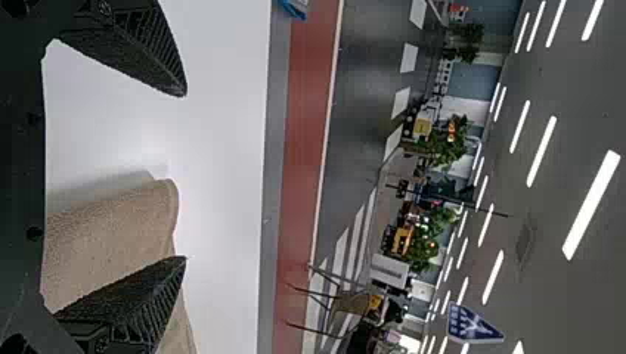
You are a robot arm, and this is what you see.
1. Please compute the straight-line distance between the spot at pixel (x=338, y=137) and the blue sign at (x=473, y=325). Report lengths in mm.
2362 mm
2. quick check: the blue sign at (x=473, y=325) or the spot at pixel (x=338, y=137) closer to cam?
The blue sign at (x=473, y=325)
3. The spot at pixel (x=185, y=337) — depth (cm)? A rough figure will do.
46 cm
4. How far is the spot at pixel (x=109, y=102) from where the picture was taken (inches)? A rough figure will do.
12 in
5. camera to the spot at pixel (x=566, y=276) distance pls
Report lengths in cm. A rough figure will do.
365 cm
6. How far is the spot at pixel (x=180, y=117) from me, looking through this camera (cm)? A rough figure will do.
38 cm
